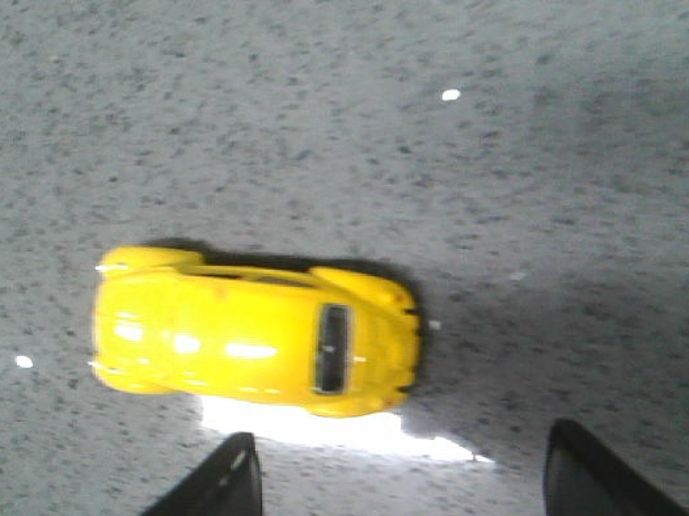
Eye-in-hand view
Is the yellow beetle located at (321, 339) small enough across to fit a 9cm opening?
yes

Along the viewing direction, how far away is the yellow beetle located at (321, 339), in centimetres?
Looking through the camera, the yellow beetle located at (321, 339) is about 18.4cm away.

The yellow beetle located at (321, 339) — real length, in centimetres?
The object referred to as the yellow beetle located at (321, 339) is roughly 10.0cm long.

